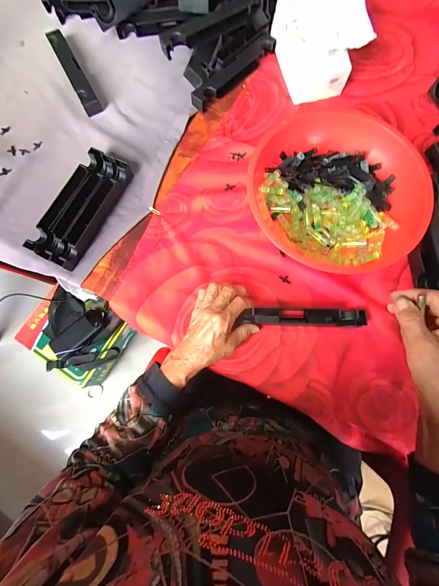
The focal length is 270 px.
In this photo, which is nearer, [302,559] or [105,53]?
[302,559]

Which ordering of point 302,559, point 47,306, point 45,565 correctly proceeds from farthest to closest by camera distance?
1. point 47,306
2. point 302,559
3. point 45,565

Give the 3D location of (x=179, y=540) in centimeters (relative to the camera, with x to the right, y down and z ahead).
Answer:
(-3.0, 18.3, 20.0)

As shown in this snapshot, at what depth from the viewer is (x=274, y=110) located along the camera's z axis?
494 mm

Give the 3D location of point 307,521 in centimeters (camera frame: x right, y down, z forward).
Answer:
(8.0, 20.6, 24.3)

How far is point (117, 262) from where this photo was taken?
436 mm

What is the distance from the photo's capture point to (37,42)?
1.745 ft

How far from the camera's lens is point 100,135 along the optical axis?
0.485 meters

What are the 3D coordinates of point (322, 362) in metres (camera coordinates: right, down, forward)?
(0.150, 0.101, 0.394)

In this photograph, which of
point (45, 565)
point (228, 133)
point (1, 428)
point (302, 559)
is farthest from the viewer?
point (1, 428)

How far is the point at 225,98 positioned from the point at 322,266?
1.238ft

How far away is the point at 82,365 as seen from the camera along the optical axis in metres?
0.808

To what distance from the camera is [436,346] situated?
0.880ft

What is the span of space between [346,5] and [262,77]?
0.156 m

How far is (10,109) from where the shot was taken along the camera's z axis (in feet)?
1.658

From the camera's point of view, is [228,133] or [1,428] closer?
[228,133]

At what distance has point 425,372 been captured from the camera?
275 mm

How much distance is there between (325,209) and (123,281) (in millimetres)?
339

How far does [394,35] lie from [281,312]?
593mm

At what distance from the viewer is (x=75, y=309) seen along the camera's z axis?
87.4 centimetres

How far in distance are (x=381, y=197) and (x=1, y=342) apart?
125.5cm

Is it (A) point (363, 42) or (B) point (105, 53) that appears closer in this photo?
(A) point (363, 42)

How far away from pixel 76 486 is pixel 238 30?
0.744 meters
